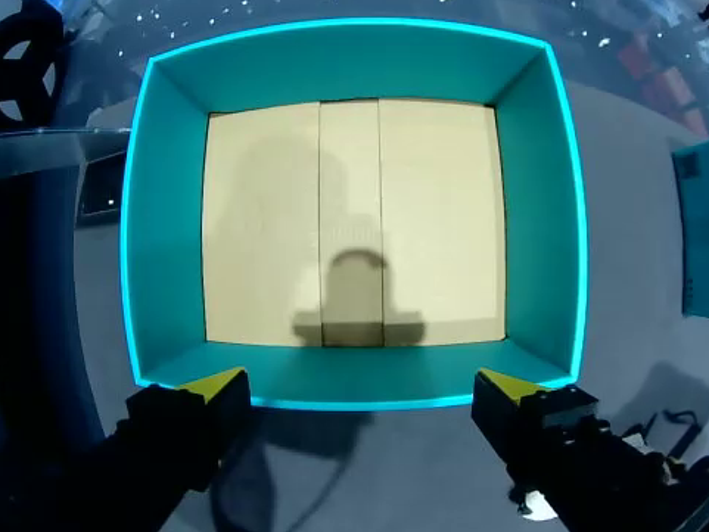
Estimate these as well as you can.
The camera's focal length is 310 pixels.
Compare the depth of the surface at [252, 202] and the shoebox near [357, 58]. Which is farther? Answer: surface at [252, 202]
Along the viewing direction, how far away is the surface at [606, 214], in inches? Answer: 12.8
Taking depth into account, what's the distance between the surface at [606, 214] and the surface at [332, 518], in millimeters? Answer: 587
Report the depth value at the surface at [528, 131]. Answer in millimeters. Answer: 253
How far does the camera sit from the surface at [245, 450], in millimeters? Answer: 349
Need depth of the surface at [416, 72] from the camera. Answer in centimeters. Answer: 26.9
